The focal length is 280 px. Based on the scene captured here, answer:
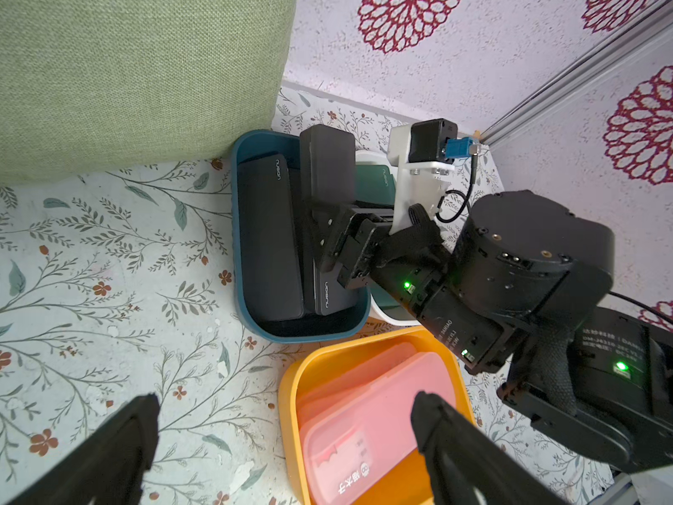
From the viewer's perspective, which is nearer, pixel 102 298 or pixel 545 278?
pixel 545 278

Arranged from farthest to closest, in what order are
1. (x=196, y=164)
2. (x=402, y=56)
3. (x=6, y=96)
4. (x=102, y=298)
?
(x=402, y=56) > (x=196, y=164) > (x=102, y=298) > (x=6, y=96)

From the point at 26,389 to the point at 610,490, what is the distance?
0.928 metres

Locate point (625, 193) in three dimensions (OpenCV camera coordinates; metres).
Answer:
(0.573, -0.111, 0.667)

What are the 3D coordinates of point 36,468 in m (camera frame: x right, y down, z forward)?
(-0.243, 0.165, 0.194)

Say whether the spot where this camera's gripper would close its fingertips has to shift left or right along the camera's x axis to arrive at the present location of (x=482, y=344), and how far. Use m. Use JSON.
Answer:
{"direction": "right", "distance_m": 0.108}

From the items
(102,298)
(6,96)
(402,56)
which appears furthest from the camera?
(402,56)

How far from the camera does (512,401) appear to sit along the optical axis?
20.1 cm

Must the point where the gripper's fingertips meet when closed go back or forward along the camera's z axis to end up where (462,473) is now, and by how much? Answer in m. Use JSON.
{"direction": "back", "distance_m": 0.020}

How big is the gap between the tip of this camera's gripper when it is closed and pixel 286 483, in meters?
0.276

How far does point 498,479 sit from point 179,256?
32.4cm

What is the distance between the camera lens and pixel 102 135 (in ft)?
0.700

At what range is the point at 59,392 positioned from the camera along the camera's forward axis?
0.214 metres

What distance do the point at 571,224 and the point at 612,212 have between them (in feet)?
2.202

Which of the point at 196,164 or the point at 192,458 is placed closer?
the point at 192,458

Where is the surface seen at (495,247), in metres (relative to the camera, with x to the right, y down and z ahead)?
(0.082, -0.002, 0.164)

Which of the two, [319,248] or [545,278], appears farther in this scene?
[319,248]

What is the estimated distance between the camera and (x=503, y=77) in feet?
2.157

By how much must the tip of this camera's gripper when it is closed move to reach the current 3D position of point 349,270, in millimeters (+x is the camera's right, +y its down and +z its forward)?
(23, -35, 159)

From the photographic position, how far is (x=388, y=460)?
1.003 feet

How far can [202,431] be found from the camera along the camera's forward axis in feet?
0.880

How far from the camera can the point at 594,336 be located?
0.182m

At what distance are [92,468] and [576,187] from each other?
0.910 metres

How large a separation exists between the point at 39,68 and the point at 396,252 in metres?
0.270

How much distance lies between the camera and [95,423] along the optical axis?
222 millimetres

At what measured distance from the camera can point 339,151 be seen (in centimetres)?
31.5

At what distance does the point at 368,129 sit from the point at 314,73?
0.139 m
